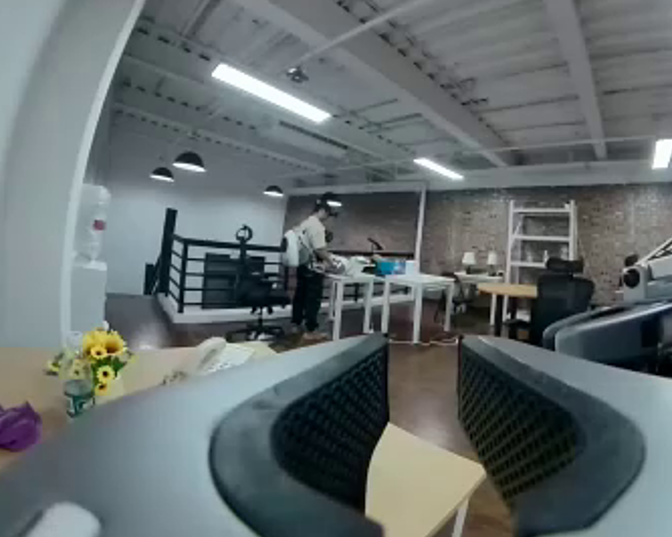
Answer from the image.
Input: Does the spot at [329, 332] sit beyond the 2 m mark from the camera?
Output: Yes
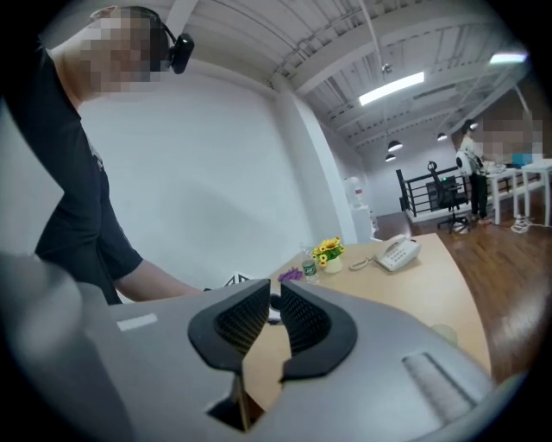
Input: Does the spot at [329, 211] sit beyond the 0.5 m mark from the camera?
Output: Yes
